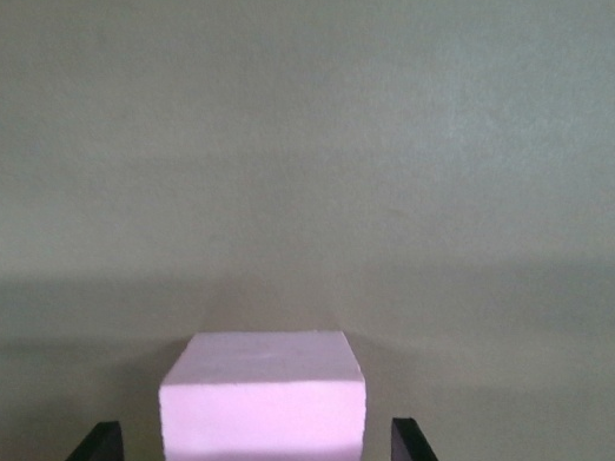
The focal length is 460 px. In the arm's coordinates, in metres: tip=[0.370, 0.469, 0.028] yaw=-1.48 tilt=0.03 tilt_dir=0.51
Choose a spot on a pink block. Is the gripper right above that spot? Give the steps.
Pink block: pixel (262, 443)
Where the gripper would land: (257, 428)
Gap right in the picture ≈ 0.004 m
Gap up in the picture ≈ 0.012 m (measured in the arm's xy plane; from this camera angle, the point appears below the landing spot)
Picture right, in the arm's axes = (cos(yaw), sin(yaw)) = (cos(-1.48), sin(-1.48)) = (0.091, -0.996)
Picture up, in the arm's axes = (-sin(yaw), cos(yaw)) = (0.996, 0.091)
Move = gap right × picture right + gap up × picture up = 0.004 × (0.091, -0.996) + 0.012 × (0.996, 0.091) = (0.012, -0.003) m
Target = tip + move = (0.370, 0.469) + (0.012, -0.003) = (0.382, 0.466) m
Length of the move = √(0.012² + (-0.003)²) = 0.012 m
Lined up (within 0.02 m)? 0.012 < 0.02, so yes
